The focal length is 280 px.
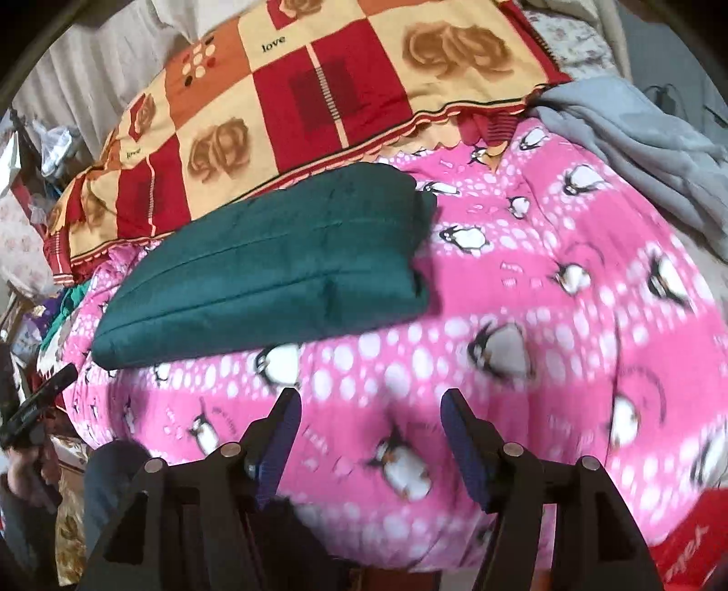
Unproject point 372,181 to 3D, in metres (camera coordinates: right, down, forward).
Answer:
(0.006, -0.136, 0.247)

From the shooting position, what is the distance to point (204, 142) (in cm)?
46.4

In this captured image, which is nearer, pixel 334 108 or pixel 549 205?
pixel 549 205

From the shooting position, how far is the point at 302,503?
18.1cm

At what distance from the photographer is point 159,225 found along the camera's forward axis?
54.8 cm

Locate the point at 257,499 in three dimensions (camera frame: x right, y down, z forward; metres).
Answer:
(-0.030, 0.049, 0.062)

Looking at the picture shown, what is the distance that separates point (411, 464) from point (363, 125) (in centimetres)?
49.5

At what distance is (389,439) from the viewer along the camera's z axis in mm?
179

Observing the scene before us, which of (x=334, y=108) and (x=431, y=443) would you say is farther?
(x=334, y=108)

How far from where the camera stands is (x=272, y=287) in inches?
7.42

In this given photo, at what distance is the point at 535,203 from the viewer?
0.26 meters

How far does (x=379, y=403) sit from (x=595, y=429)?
159mm

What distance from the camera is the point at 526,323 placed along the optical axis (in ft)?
0.62

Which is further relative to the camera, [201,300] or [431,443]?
[201,300]

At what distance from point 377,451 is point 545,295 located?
7.16 inches

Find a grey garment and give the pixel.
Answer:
[637,137]

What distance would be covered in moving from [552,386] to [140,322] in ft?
1.22

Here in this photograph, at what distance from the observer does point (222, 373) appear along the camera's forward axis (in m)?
0.24
